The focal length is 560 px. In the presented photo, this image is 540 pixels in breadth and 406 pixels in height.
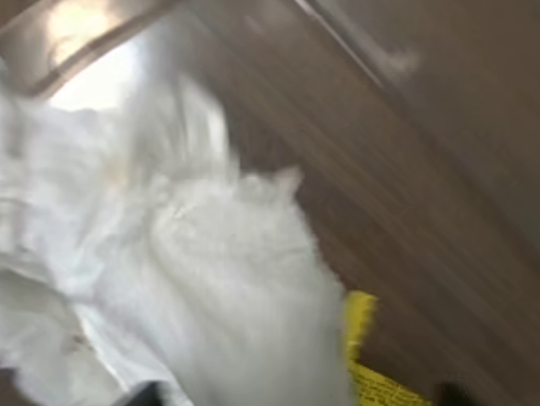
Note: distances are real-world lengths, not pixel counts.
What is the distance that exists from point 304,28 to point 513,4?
9.1 cm

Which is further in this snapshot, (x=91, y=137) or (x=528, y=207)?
(x=528, y=207)

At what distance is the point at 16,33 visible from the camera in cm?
20.3

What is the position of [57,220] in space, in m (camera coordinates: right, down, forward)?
(-0.066, 0.006, 0.177)

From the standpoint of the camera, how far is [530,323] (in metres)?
0.207

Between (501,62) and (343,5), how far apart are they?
6.9 centimetres

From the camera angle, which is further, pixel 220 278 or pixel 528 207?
pixel 528 207

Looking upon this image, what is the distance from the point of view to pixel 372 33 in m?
0.217

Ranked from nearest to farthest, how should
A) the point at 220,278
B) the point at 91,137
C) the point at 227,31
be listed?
1. the point at 220,278
2. the point at 91,137
3. the point at 227,31

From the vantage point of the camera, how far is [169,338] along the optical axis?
6.33 inches

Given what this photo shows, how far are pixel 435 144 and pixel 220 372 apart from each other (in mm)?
121

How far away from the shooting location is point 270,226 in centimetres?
19.1

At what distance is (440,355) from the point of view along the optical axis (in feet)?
0.662

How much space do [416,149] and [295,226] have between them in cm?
5.8

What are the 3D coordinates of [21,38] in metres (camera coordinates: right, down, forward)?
(-0.088, -0.059, 0.203)

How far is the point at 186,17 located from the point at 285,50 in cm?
3.9

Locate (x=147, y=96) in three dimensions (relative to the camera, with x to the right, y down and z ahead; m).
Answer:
(-0.044, -0.039, 0.205)

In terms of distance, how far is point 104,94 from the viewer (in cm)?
20.3

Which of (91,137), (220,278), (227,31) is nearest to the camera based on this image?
(220,278)

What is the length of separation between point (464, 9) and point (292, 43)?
0.074 meters

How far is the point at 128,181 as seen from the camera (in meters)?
0.186

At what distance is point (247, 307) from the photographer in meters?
0.164
